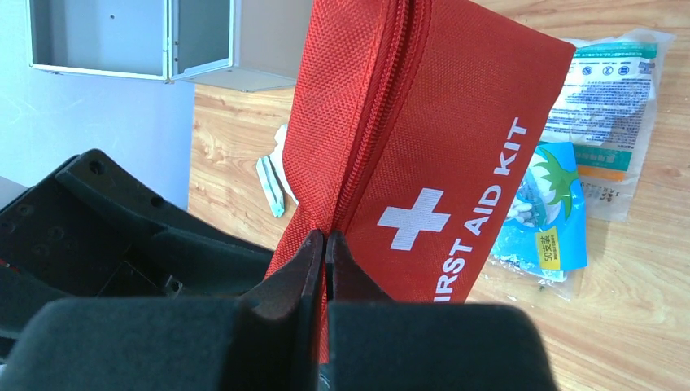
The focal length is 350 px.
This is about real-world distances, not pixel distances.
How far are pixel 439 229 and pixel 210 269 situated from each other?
0.404 feet

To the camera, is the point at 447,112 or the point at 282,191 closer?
the point at 447,112

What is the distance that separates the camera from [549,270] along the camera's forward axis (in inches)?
10.17

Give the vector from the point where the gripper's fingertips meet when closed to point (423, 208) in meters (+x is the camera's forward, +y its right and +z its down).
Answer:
(0.012, 0.044, -0.012)

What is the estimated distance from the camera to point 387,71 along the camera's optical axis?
0.366ft

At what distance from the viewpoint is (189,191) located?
705mm

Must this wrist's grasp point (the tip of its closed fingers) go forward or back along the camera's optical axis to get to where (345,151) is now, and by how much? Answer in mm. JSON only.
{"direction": "back", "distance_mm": 28}

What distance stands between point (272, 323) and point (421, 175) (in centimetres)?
11.9

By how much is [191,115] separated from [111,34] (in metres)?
0.27

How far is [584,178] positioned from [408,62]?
0.686 ft

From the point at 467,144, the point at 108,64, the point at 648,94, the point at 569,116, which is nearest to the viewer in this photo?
the point at 467,144

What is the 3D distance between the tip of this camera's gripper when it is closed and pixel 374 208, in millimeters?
24

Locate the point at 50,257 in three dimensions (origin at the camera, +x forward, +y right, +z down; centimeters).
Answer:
(15.2, -12.8, 2.8)

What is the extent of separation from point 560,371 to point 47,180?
1.169 ft

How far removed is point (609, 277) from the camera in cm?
24.7

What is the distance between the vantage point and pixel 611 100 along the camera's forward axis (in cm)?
23.1

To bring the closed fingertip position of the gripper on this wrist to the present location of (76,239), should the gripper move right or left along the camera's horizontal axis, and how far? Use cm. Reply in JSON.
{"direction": "left", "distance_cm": 11.8}

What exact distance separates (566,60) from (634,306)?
187 millimetres

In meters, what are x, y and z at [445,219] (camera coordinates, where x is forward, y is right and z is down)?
(0.169, 0.050, 0.013)

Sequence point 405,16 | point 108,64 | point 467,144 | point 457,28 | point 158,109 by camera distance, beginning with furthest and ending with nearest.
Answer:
point 158,109 > point 108,64 > point 467,144 > point 457,28 > point 405,16

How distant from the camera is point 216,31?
48.8 cm

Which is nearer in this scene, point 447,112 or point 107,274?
point 447,112

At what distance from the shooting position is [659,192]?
0.743ft

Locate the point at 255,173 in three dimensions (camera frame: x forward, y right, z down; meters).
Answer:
(0.544, -0.135, -0.030)

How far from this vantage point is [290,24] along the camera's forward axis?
39.7 cm

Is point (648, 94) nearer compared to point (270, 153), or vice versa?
point (648, 94)

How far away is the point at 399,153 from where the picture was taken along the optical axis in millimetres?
142
